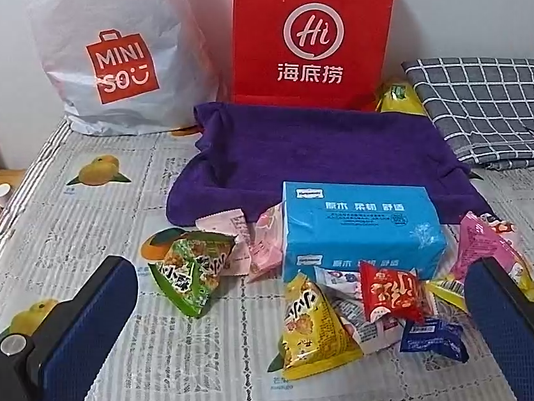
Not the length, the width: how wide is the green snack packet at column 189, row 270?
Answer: roughly 5.1 cm
